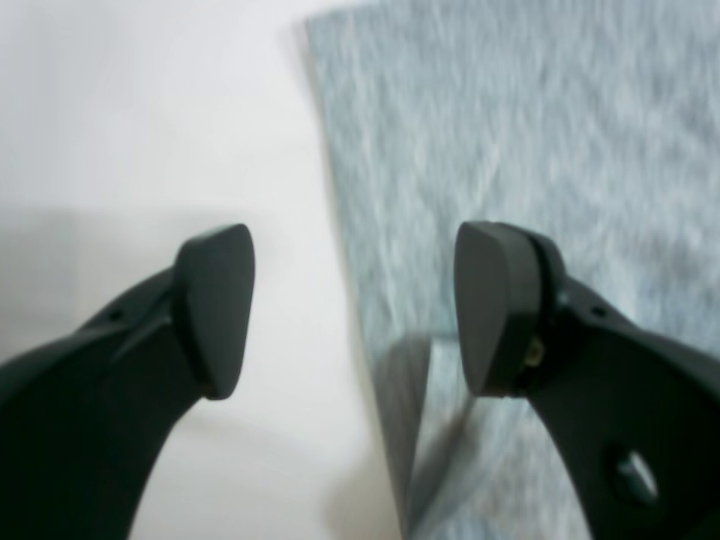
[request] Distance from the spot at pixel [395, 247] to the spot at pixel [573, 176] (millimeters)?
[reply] 86
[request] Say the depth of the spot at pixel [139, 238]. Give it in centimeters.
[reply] 24.5
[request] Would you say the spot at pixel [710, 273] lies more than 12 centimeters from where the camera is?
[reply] Yes.
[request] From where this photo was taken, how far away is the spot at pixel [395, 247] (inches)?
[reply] 8.0
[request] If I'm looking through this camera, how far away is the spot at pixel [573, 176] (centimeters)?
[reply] 18.1
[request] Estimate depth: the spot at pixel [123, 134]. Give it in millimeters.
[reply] 243
